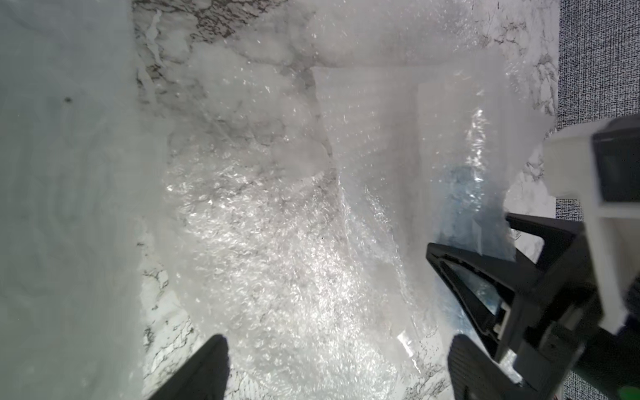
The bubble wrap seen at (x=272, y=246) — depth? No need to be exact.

19 cm

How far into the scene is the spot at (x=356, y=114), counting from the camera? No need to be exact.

23 cm

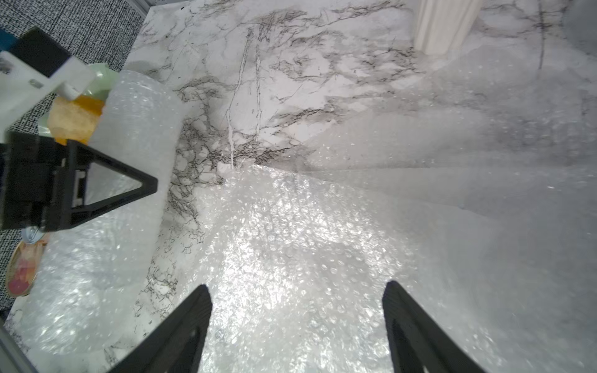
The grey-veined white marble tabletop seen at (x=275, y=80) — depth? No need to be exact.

34 cm

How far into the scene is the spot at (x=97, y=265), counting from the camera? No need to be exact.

19 cm

